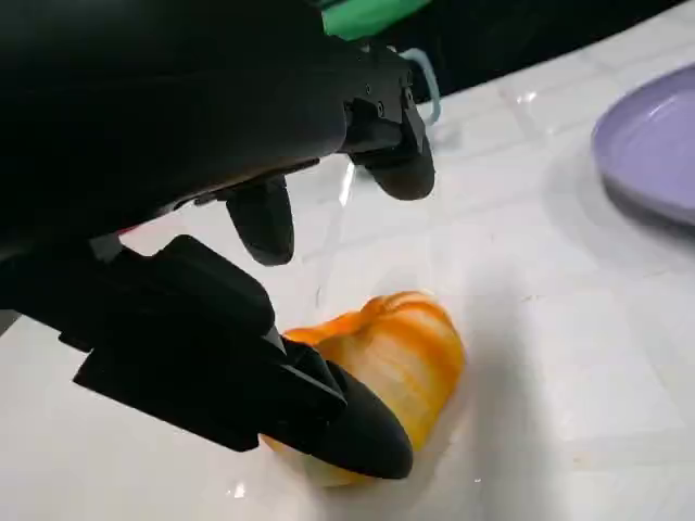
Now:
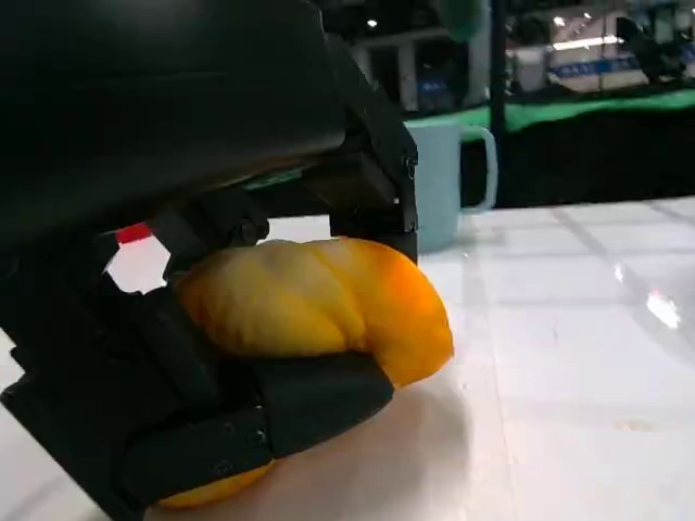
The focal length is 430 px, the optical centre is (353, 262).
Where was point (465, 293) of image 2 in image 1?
[432, 210]
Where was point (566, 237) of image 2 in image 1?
[508, 121]
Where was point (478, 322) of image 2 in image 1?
[443, 238]
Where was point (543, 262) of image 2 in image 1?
[489, 159]
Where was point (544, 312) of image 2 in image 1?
[487, 216]
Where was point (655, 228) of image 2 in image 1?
[580, 91]
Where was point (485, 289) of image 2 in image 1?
[446, 202]
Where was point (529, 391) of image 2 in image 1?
[476, 289]
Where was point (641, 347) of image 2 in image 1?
[546, 235]
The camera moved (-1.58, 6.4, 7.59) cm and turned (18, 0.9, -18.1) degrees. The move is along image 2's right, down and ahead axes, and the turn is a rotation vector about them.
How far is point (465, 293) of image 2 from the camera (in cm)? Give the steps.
Match in image 1: (432, 210)
Lens distortion: small
With the camera's turn undone = (432, 210) rotated by (-18, -0.9, 18.1) degrees = (418, 371)
Shift in y = 371 - 293 = 78 px
Pixels from centre = 371 - 262 = 109 px
Depth = (focal length * move down - pixels from centre * move ahead) / shift = (430 * 6.4 - 109 * 7.59) / 78 = (2752 - 827.31) / 78 = 1924.69 / 78 = 24.7 cm
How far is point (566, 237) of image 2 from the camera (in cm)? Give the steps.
Match in image 1: (508, 121)
Lens distortion: small
With the camera's turn undone = (508, 121) rotated by (-18, -0.9, 18.1) degrees = (509, 310)
Shift in y = 310 - 237 = 73 px
Pixels from centre = 310 - 262 = 48 px
Depth = (focal length * move down - pixels from centre * move ahead) / shift = (430 * 6.4 - 48 * 7.59) / 73 = (2752 - 364.32) / 73 = 2387.68 / 73 = 32.7 cm
